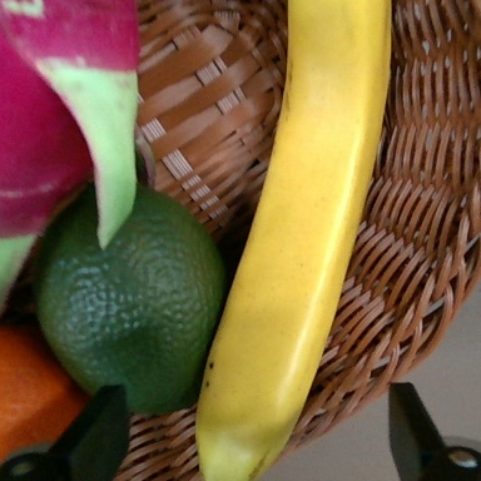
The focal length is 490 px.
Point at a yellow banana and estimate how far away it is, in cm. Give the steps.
Position in the image: (305, 204)
Endpoints: (259, 201), (361, 220)
Apparent size = sqrt((361 - 259)^2 + (220 - 201)^2) = 104 px
Physical size ≈ 3.6 cm
Depth = focal length * physical size / apparent size = 490 * 3.6 / 104 = 17.0 cm
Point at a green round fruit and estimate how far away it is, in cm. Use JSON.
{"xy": [129, 298], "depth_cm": 14.5}
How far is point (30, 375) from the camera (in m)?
0.149
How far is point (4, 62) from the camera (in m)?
0.101
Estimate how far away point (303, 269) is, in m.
0.159
